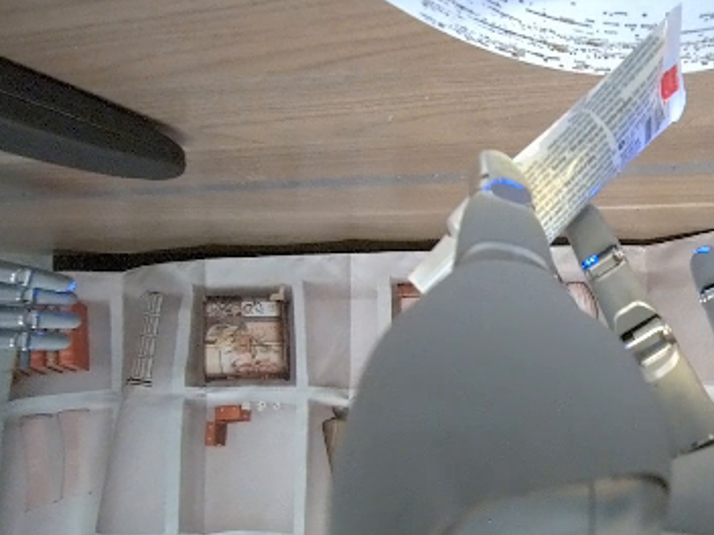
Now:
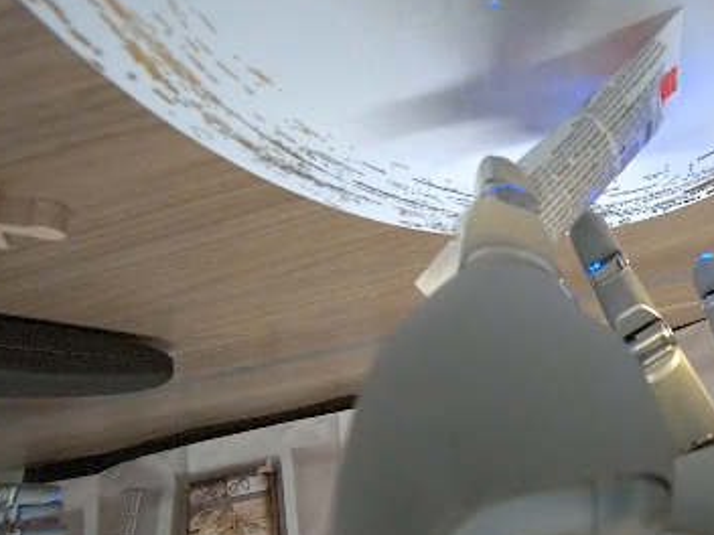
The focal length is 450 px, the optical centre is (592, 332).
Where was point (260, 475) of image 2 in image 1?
[273, 301]
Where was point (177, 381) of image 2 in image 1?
[192, 185]
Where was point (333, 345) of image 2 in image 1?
[348, 175]
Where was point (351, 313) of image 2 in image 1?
[368, 137]
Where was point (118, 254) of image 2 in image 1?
[119, 2]
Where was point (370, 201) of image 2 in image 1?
out of view
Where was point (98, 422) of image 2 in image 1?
[118, 216]
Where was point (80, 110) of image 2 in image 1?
out of view
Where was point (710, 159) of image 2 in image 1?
out of view
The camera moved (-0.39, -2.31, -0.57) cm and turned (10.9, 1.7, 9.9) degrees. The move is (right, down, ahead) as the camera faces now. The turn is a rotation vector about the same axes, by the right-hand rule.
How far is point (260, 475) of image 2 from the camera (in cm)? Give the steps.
Same point in image 1: (273, 301)
Lens distortion: small, but non-square pixels can throw off triangulation
Depth by eye ≈ 64.7 cm
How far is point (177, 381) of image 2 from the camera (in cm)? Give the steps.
Same point in image 1: (192, 185)
Lens distortion: small, but non-square pixels can throw off triangulation
Depth by eye ≈ 44.1 cm
